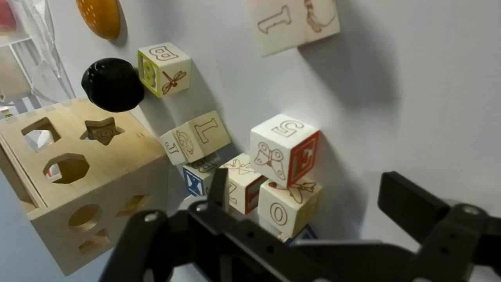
the pale wooden cube at pixel (164, 63) width estimate: 46 millimetres.
lens-to-pale wooden cube at pixel (164, 63) distance: 221 millimetres.
